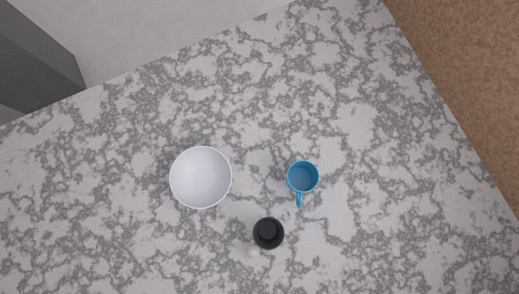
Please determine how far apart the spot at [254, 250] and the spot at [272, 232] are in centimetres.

8

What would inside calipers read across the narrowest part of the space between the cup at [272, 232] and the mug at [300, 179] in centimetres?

7

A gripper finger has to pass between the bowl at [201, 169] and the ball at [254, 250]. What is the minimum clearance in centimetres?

15

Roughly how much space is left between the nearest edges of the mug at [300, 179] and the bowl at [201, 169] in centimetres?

15

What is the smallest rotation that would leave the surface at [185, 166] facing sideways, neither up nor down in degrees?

42

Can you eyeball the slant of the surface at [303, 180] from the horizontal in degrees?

0

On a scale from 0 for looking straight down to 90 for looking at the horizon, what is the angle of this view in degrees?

11

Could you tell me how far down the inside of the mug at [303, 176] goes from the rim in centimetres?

10

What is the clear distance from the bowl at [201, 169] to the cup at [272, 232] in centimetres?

11

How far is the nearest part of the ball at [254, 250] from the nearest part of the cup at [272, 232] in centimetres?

2

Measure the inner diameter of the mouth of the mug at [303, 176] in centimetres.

8

